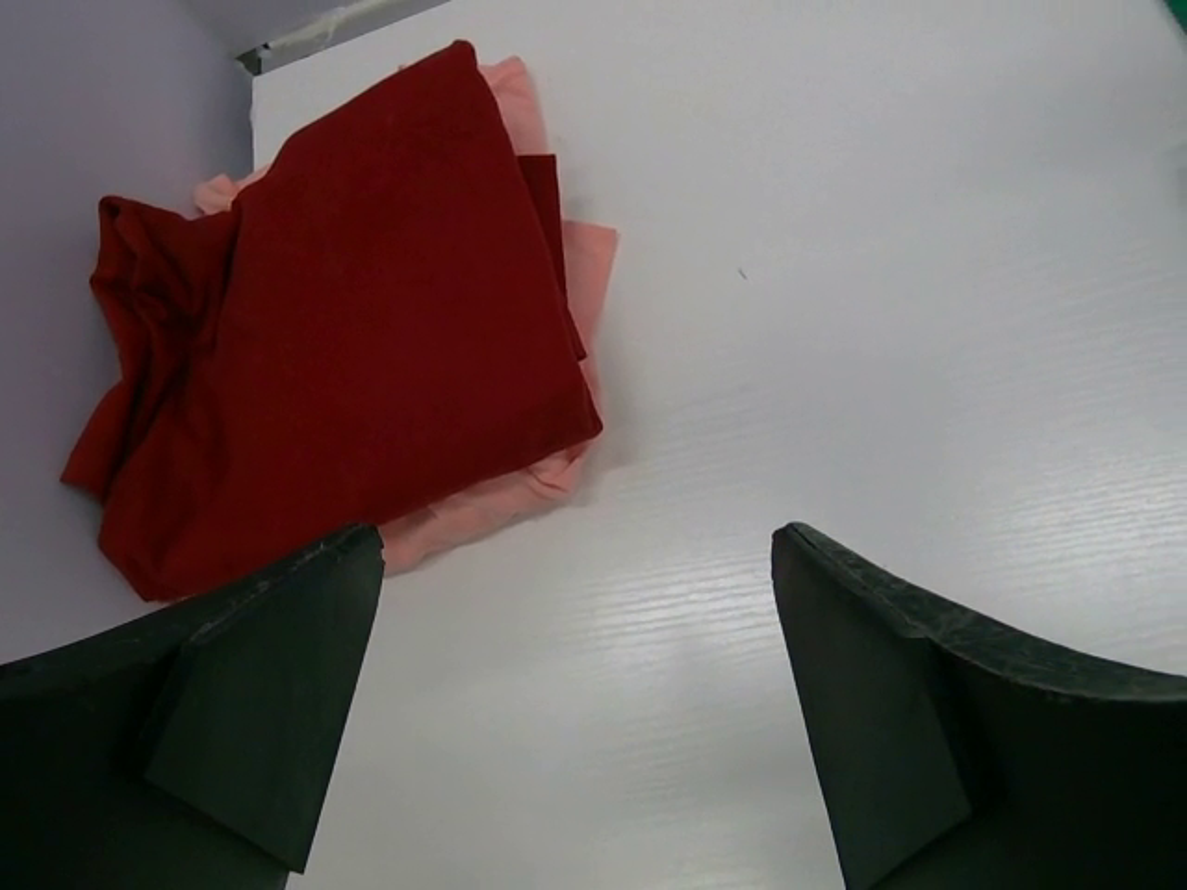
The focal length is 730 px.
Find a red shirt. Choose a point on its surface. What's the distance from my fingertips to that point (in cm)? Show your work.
Where the fingertips would meet: at (570, 534), depth ≈ 14.9 cm
Red shirt: at (353, 334), depth ≈ 33.4 cm
Ahead = object depth - fingertip depth = 33.4 - 14.9 = 18.5 cm
Right of the fingertips ≈ -10.7 cm
Down from the fingertips ≈ -7.2 cm
Distance = √(ahead² + right² + down²) = √(18.5² + (-10.7)² + (-7.2)²) = 22.6 cm
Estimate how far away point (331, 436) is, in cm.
32.7
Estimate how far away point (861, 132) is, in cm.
35.8
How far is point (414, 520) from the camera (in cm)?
33.7
